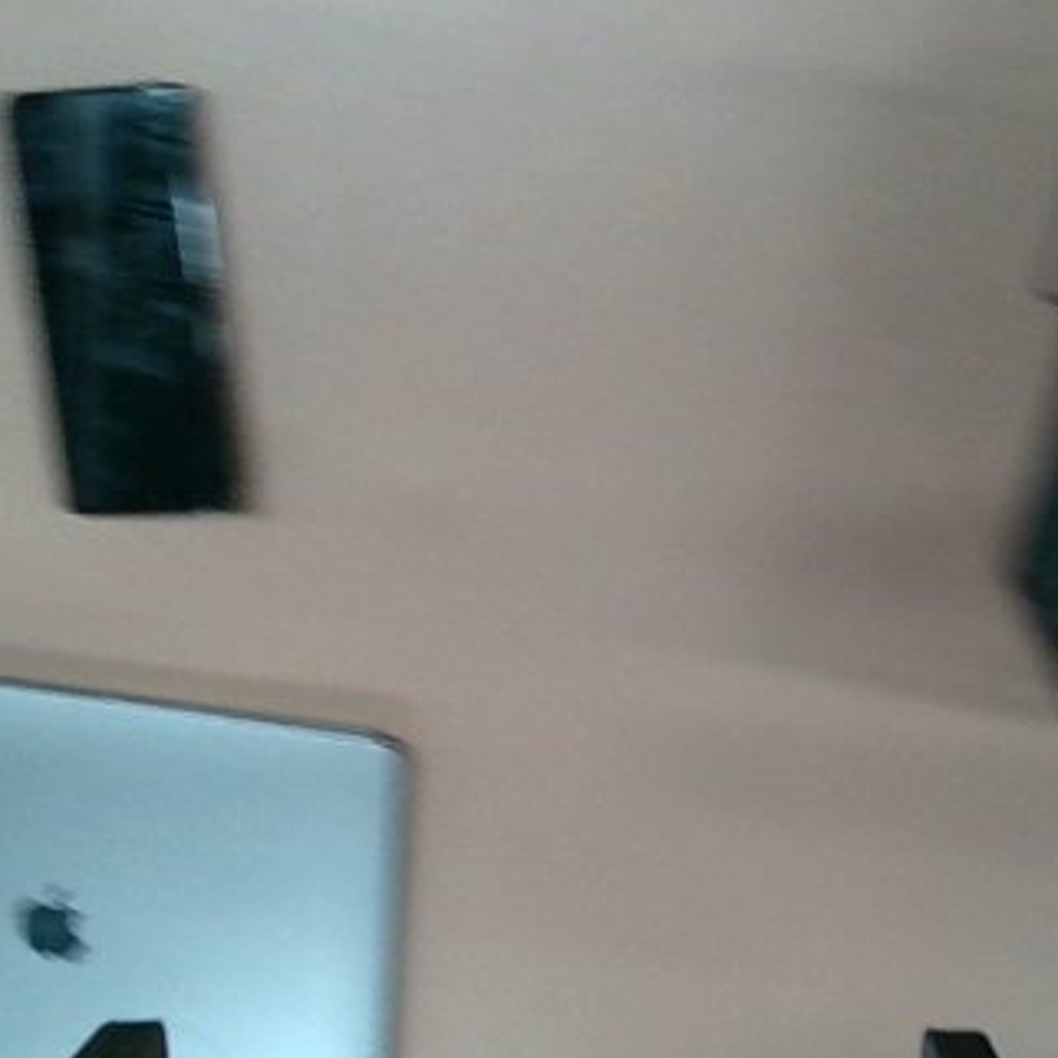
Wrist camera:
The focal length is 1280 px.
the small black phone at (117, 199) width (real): 7 cm
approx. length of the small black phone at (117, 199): 16 cm
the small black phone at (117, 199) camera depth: 47 cm
